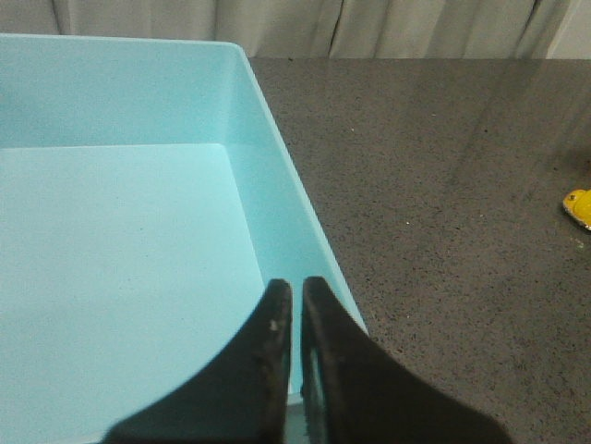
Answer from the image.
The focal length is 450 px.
| the point at [300, 254] range from camera | 25.4 cm. |
| direct distance the point at [247, 403]–the point at [145, 244] | 30.5 cm. |
| the point at [145, 244] camera range | 34.5 cm. |
